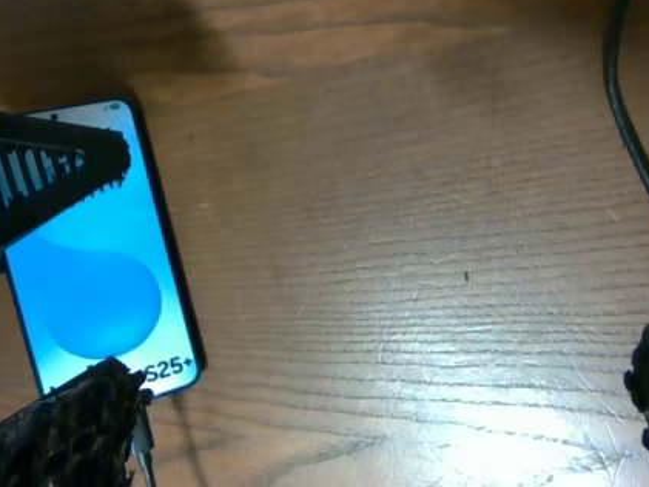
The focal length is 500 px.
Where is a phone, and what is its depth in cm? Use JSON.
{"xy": [93, 268], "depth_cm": 25.9}
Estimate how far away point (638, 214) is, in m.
0.194
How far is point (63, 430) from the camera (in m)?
0.076
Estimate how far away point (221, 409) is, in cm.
27.2
